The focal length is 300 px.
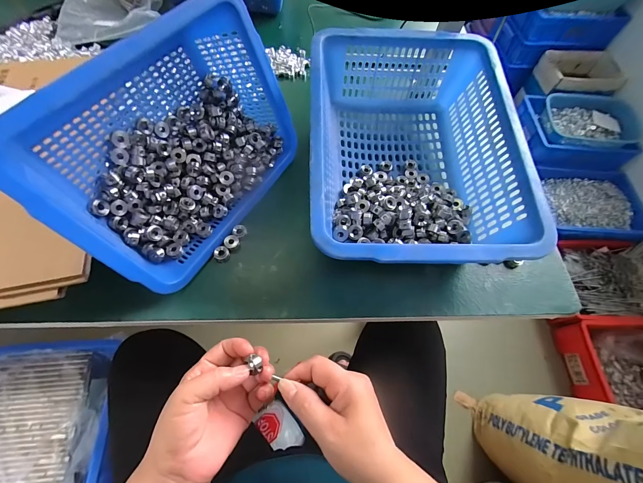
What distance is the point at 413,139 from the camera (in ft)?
1.678

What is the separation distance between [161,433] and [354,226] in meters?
0.289

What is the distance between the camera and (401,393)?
51.7 centimetres

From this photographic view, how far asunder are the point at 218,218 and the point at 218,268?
0.074m

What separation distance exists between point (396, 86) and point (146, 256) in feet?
1.526

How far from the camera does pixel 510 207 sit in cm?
37.2

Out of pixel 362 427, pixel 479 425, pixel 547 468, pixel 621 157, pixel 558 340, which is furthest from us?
pixel 621 157

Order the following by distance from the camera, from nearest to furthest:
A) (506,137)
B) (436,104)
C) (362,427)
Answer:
(362,427)
(506,137)
(436,104)

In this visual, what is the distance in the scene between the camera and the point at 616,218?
1.345 meters

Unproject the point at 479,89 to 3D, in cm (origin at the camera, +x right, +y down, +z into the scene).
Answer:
(23.8, -22.9, 44.4)

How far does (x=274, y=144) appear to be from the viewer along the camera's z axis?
1.526 feet

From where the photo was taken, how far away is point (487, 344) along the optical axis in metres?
1.052

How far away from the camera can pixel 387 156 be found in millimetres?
503

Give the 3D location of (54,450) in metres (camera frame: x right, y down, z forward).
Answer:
(-0.501, 0.392, 0.553)

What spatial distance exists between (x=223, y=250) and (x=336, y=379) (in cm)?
23.3

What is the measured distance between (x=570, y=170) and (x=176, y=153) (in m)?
1.628

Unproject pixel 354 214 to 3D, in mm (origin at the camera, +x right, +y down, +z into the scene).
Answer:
(44, -36, 389)

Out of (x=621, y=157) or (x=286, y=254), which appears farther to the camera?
(x=621, y=157)

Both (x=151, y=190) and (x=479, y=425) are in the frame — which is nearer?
(x=151, y=190)

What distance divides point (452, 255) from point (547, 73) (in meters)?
1.623

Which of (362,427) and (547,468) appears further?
(547,468)

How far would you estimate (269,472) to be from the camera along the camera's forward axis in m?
0.360

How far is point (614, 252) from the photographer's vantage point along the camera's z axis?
1.308 m
